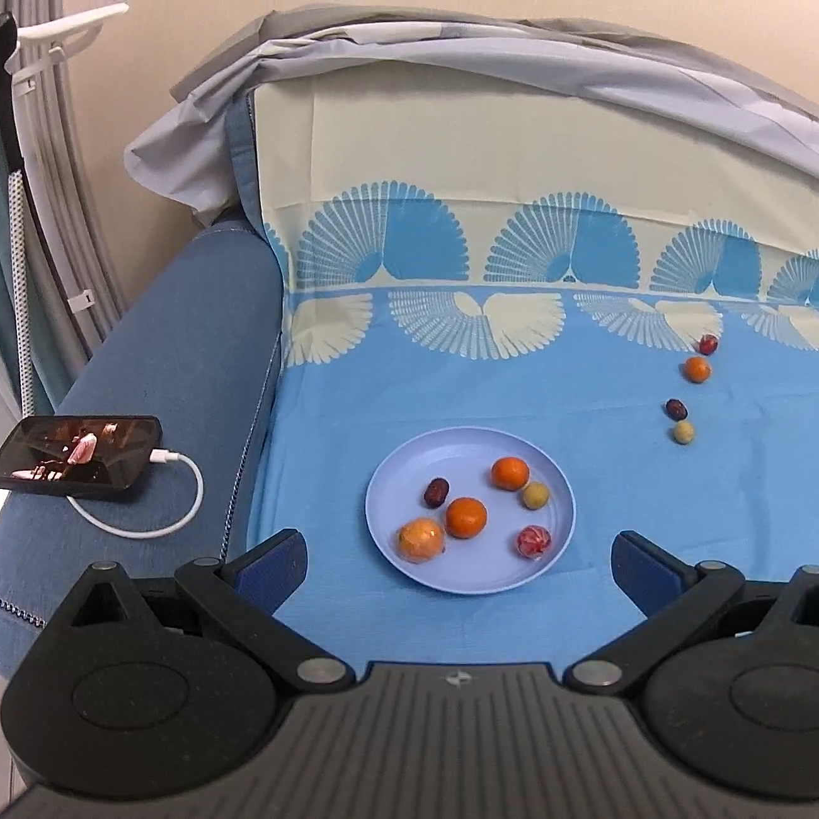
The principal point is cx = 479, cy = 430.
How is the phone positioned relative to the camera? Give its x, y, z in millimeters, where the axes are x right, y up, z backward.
[-281, -27, -260]

